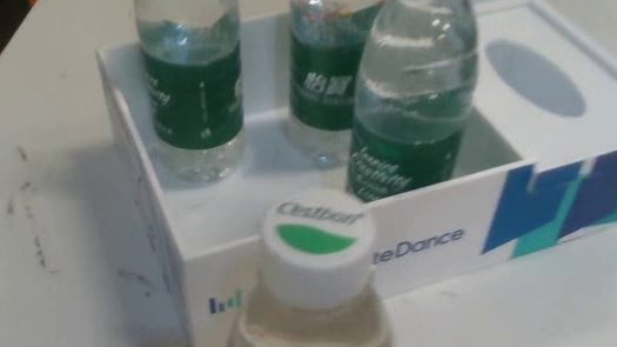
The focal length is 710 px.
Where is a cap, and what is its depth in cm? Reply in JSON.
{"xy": [319, 233], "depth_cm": 18.9}
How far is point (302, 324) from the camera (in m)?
0.200
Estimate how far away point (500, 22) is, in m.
0.480
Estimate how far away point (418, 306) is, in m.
0.418
